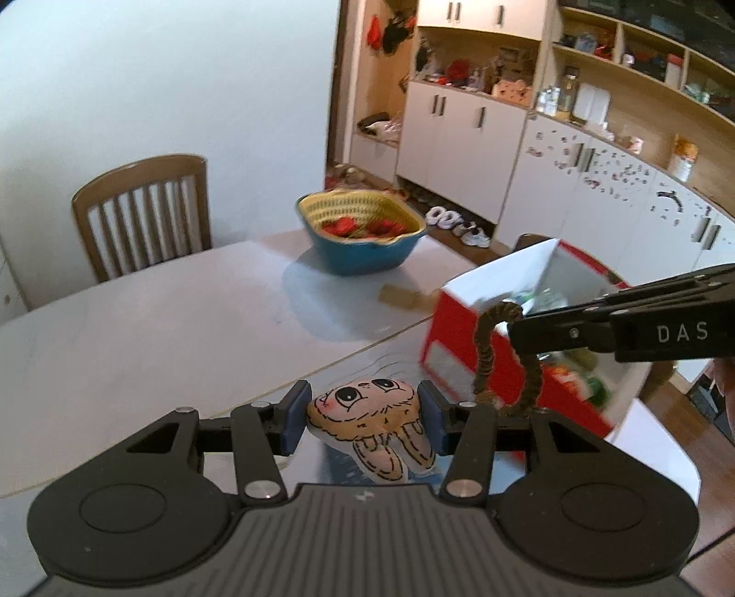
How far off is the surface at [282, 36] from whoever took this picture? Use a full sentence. Measured from the camera, the surface at [282, 36] is 34.4 in away.
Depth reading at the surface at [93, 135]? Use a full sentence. The estimated depth of the surface at [93, 135] from the camera is 27.0 in.
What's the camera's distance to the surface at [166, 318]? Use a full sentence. From the lens, the surface at [166, 318] is about 15.5 in away.
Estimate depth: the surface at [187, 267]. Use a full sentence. The distance between the lens and the surface at [187, 267] is 18.7 in.
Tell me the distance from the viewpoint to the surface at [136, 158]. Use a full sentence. From the lens, the surface at [136, 158] is about 32.8 in away.
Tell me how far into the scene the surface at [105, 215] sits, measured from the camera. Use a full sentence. Measured from the camera, the surface at [105, 215] is 31.6 in away.
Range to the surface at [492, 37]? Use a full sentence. In this image, the depth of the surface at [492, 37] is roughly 64.8 in.
